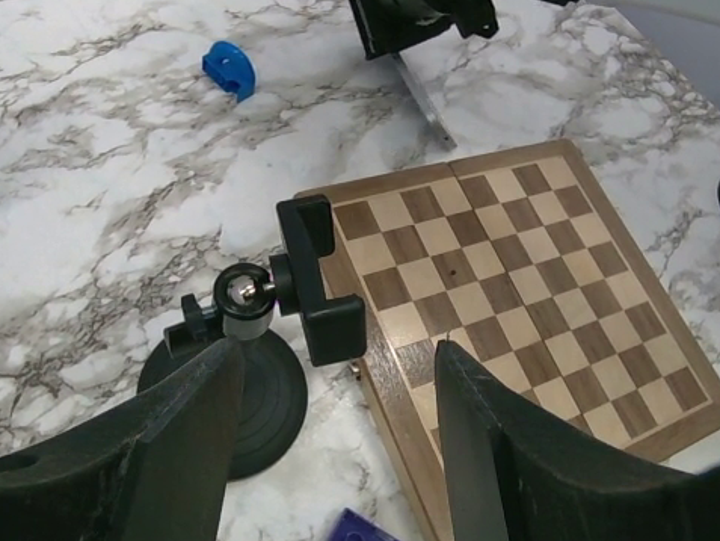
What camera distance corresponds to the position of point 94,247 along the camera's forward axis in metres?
0.429

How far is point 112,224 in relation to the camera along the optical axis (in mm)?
441

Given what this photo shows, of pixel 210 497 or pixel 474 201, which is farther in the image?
pixel 474 201

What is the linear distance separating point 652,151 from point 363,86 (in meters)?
0.323

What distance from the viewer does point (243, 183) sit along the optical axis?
48.6 centimetres

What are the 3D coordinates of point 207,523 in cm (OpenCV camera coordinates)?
(-3.0, 4.9, 11.4)

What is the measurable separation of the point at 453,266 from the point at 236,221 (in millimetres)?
175

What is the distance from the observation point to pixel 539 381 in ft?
1.448

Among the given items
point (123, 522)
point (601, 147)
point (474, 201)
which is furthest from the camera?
point (601, 147)

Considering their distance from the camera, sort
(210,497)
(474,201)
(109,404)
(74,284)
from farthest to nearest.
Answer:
(474,201) → (74,284) → (109,404) → (210,497)

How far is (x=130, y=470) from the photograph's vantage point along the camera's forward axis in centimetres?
7.7

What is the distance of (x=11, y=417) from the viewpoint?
0.365 metres

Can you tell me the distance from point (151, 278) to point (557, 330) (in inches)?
12.32

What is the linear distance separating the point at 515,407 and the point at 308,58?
0.526 m

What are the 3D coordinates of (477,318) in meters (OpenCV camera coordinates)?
(0.090, 0.036, 0.453)

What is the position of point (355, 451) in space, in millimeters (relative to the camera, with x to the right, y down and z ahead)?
(-3, 125, 409)

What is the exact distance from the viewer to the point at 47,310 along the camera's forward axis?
400 millimetres

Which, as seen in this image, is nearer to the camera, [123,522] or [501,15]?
[123,522]

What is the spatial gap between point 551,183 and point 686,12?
23.4 centimetres

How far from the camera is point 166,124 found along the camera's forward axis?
1.619ft

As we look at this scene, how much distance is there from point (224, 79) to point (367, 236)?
0.637 feet

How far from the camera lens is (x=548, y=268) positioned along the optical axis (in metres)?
0.493

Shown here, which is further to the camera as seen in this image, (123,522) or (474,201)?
(474,201)
